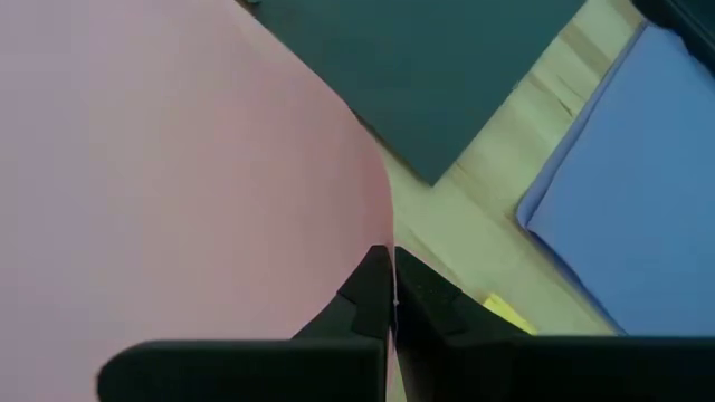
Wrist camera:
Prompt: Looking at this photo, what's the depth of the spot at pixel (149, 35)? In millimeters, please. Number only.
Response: 186

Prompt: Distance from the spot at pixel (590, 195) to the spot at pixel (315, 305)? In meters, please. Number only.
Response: 0.212

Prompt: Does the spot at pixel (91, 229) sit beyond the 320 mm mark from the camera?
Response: No.

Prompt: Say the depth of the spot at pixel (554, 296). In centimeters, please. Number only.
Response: 22.8

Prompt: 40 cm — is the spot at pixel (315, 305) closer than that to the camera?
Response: Yes.

